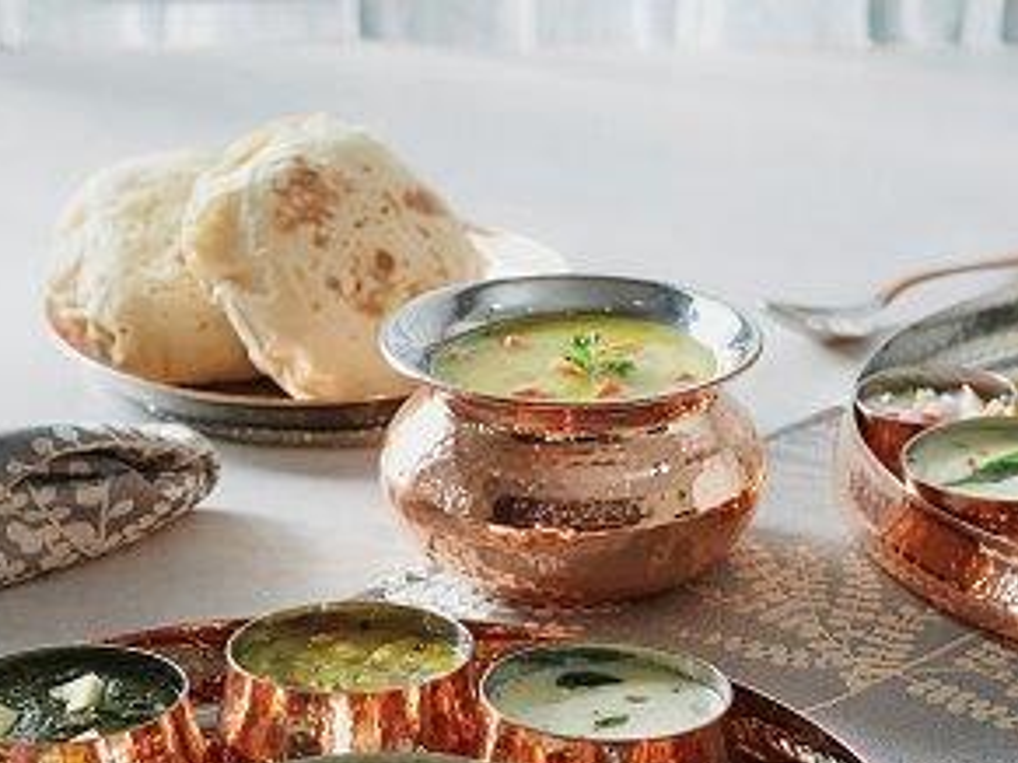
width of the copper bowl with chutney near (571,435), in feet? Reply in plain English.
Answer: Probably around 0.4 feet.
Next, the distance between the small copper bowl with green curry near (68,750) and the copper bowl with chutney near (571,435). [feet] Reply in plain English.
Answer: Approximately 0.8 feet.
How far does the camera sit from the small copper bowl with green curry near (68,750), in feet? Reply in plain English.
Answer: Estimated at 4.5 feet.
